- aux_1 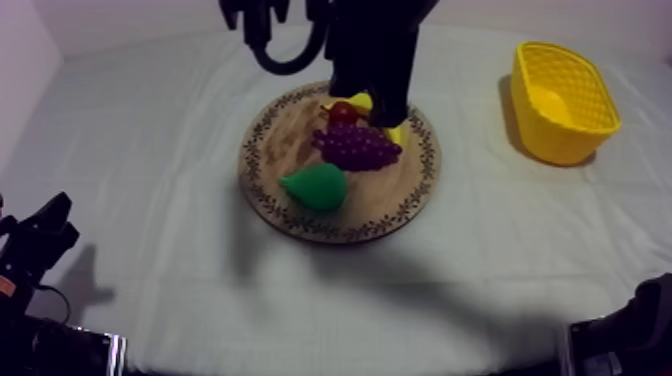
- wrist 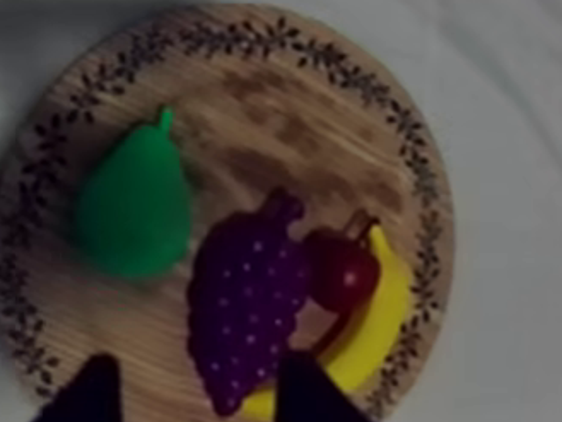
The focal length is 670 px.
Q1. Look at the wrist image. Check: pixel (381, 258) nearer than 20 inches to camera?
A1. Yes

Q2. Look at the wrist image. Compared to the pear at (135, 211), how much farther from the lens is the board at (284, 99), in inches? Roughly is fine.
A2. 3 inches

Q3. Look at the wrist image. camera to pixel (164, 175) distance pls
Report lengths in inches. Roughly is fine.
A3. 13 inches

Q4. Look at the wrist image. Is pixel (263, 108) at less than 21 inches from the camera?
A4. Yes

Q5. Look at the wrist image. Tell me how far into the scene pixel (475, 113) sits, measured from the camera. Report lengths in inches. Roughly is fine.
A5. 19 inches

